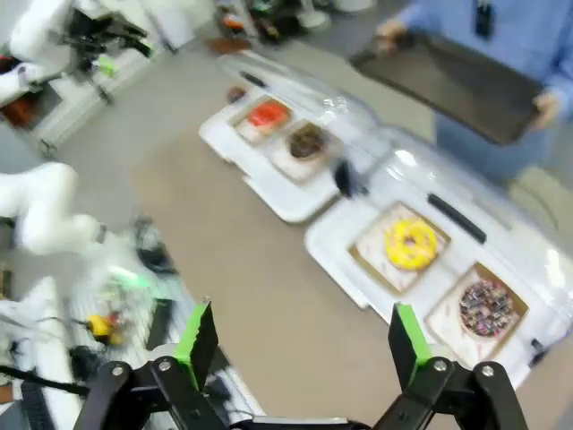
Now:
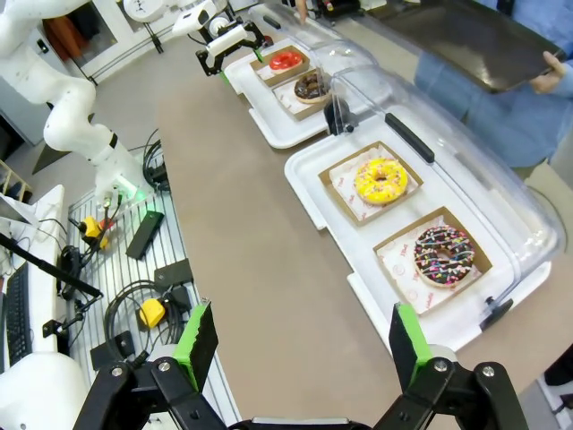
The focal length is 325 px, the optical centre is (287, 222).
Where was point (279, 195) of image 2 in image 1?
[307, 275]
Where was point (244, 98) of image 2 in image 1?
[234, 165]
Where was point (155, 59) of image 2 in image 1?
[106, 113]
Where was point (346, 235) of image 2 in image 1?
[389, 307]
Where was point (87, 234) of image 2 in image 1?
[96, 332]
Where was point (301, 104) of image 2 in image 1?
[298, 165]
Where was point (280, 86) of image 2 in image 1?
[269, 145]
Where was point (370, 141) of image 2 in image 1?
[388, 202]
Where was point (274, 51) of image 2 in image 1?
[249, 104]
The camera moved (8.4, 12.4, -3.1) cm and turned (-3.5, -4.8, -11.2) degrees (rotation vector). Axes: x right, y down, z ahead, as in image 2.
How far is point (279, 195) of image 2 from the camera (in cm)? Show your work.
In image 1: (307, 275)
Lens distortion: small
With the camera's turn undone = (307, 275) rotated by (3.5, 4.8, 11.2) degrees = (325, 261)
Disparity in y = 261 - 195 = 66 px
Pixels from centre = 261 - 222 = 39 px
Depth = (focal length * move down - pixels from centre * move ahead) / disparity = (325 * 12.4 - 39 * (-3.1)) / 66 = (4030 - (-120.9)) / 66 = 4150.9 / 66 = 62.9 cm
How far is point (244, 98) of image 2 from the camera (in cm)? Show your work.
In image 1: (234, 165)
Lens distortion: too large to triangulate
Depth by eye ~ 83.3 cm
